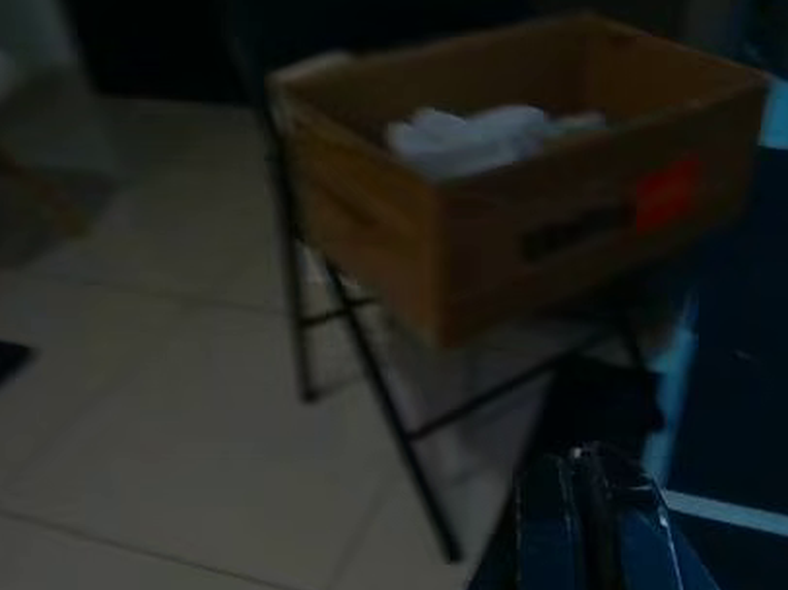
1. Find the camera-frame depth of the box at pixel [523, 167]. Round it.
0.68 m
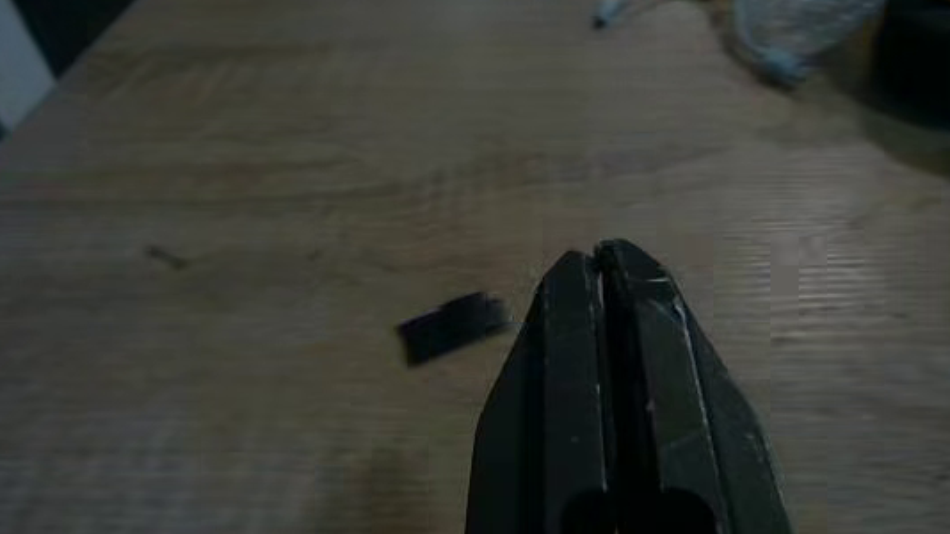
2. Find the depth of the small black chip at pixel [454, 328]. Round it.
0.24 m
